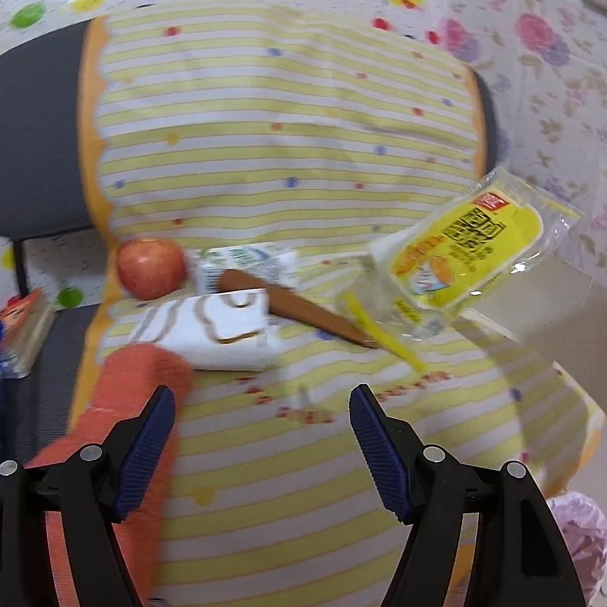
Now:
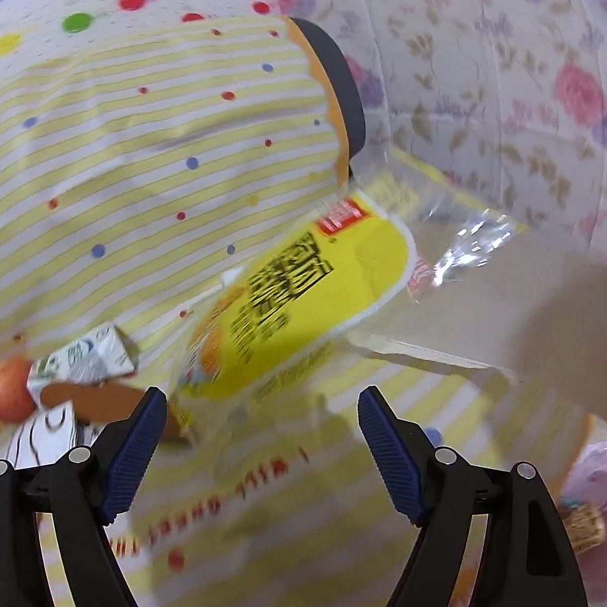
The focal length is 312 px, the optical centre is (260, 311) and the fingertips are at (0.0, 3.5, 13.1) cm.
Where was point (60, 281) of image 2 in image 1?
[251, 190]
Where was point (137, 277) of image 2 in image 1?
[308, 217]
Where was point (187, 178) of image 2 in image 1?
[374, 160]
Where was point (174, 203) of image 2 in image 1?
[358, 173]
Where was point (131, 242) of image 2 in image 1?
[317, 188]
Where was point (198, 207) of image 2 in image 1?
[372, 185]
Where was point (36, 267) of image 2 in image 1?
[239, 169]
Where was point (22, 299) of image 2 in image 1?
[211, 190]
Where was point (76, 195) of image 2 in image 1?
[296, 130]
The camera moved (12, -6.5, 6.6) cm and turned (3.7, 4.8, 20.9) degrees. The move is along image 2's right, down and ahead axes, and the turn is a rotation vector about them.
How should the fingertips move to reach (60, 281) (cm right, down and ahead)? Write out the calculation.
Same point in image 1: (251, 190)
Lens distortion: too large to triangulate
Estimated depth ~ 26.2 cm
Right of the camera ~ -19.9 cm
Down from the camera ~ -3.1 cm
From the fingertips = (right, down, depth) - fingertips = (-19.9, -3.1, 26.2) - (0.0, 3.5, 13.1) = (-19.9, -6.6, 13.1) cm
Would closing now pinch that exact spot? no
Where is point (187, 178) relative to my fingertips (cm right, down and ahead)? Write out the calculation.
Same point in image 1: (374, 160)
Lens distortion: too large to triangulate
Estimated depth ~ 30.4 cm
Right of the camera ~ -7.7 cm
Down from the camera ~ -14.2 cm
From the fingertips = (right, down, depth) - fingertips = (-7.7, -14.2, 30.4) - (0.0, 3.5, 13.1) = (-7.7, -17.7, 17.3) cm
Would closing now pinch that exact spot? no
